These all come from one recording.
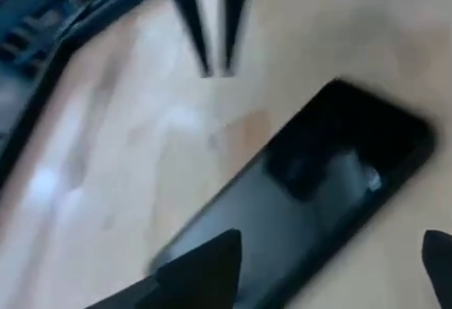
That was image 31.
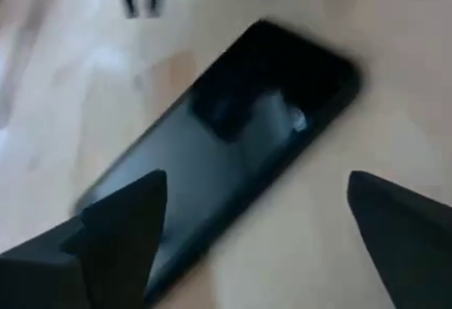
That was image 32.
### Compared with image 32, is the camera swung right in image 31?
no

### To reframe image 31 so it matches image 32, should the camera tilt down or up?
down

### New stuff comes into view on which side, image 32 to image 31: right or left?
left

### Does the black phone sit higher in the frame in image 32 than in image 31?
yes

